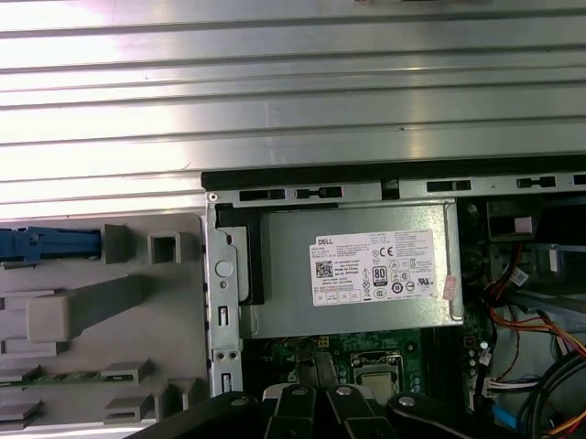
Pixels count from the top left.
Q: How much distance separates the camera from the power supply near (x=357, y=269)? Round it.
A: The z-distance from the camera to the power supply near (x=357, y=269) is 22 centimetres.
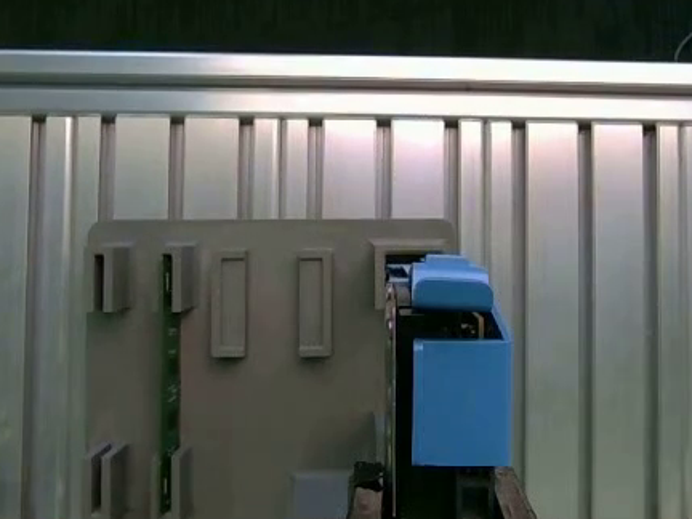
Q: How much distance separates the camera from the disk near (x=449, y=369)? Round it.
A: The z-distance from the camera to the disk near (x=449, y=369) is 12 centimetres.
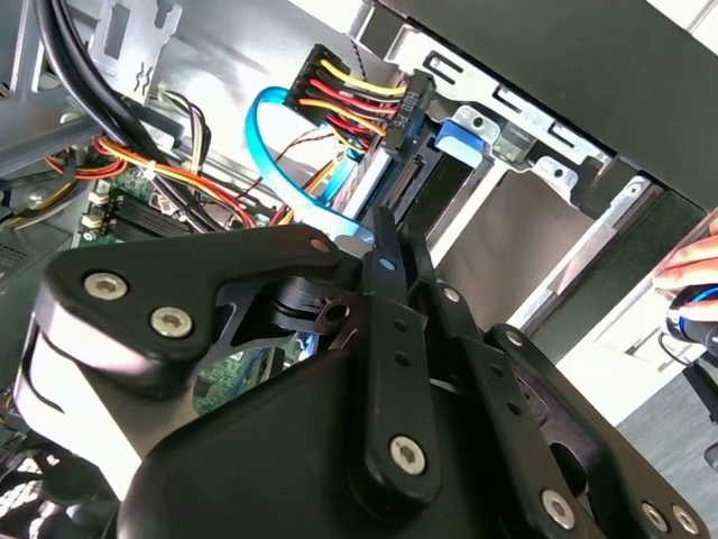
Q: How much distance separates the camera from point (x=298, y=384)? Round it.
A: The z-distance from the camera to point (x=298, y=384) is 8 centimetres.
